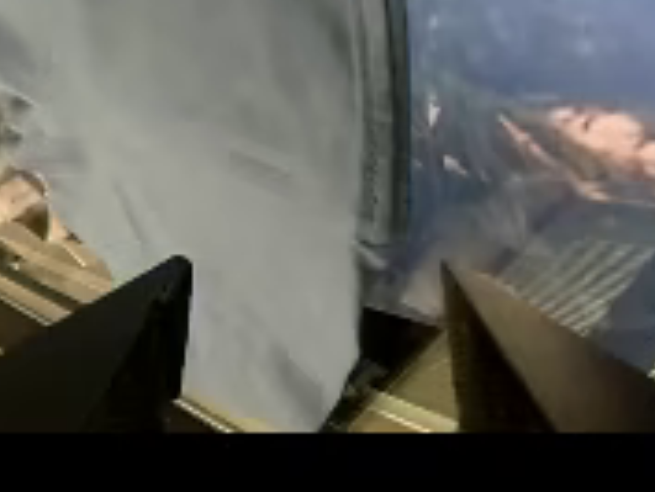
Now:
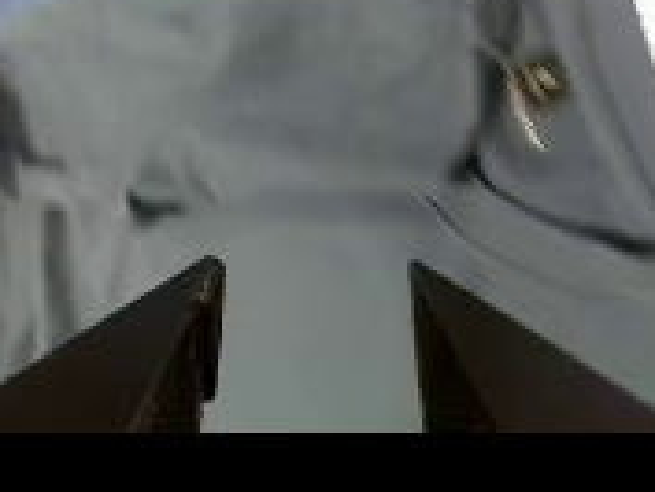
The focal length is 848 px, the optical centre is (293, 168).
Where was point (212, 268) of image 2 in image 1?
on the gripper
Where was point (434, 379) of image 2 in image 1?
on the gripper
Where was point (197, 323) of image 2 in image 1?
on the gripper
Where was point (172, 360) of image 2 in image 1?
on the gripper
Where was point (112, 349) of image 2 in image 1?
on the gripper
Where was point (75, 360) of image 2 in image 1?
on the gripper
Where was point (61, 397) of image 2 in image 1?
on the gripper
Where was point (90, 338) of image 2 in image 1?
on the gripper
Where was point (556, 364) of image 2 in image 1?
on the gripper
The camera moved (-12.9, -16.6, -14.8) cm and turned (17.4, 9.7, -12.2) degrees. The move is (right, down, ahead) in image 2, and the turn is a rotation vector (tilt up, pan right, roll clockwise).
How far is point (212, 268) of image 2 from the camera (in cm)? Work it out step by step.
Match in image 1: it moves with the camera, so can't triangulate
Estimated depth ≈ 18.8 cm
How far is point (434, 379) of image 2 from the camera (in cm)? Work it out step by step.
Match in image 1: it moves with the camera, so can't triangulate
Estimated depth ≈ 17.1 cm
